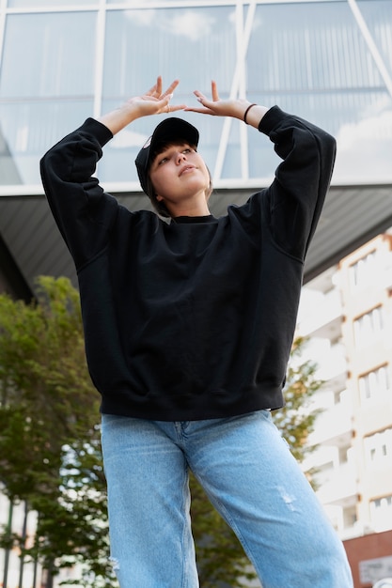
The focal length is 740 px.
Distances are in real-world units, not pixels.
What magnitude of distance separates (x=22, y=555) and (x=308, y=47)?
26.8ft

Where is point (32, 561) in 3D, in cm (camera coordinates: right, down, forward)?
(-219, 358, 989)

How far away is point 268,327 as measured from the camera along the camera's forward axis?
1.50m

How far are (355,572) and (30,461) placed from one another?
1165 cm

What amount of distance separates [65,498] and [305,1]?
7864 mm

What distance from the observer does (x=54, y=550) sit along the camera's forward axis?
9.44 m

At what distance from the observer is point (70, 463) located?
32.4 feet

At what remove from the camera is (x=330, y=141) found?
66.6 inches

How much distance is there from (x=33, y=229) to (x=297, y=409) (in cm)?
497

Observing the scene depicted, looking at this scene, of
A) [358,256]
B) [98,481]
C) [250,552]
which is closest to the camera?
[250,552]

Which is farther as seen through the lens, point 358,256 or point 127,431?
point 358,256

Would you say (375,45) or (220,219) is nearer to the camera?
(220,219)

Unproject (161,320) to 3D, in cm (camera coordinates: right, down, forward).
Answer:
(-7, 5, 150)

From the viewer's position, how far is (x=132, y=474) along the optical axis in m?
1.47

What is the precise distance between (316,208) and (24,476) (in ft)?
29.4

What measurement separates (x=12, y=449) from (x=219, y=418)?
8672 millimetres

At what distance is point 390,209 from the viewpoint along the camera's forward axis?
1151cm

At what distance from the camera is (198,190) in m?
1.80

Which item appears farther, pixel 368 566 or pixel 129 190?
pixel 368 566

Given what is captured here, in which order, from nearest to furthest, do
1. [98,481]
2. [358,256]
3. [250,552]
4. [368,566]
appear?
[250,552], [98,481], [368,566], [358,256]

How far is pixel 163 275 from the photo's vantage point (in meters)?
1.59

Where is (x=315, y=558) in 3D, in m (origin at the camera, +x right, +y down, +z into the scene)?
(0.21, 0.47, 1.31)

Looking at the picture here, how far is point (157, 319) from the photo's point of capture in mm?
1500
